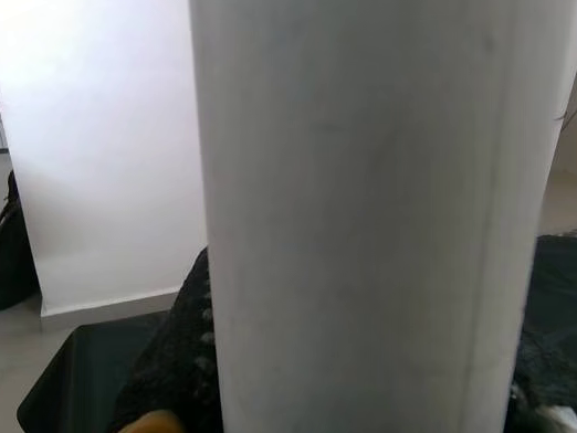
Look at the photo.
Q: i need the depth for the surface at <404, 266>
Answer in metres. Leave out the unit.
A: 0.055
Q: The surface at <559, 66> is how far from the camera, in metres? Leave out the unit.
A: 0.057
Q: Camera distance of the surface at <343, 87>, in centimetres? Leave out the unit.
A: 5.0
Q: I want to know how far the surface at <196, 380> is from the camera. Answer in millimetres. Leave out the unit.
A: 62
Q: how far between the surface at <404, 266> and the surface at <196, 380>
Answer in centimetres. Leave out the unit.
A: 3.3
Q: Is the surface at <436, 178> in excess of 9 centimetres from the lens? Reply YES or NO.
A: NO.
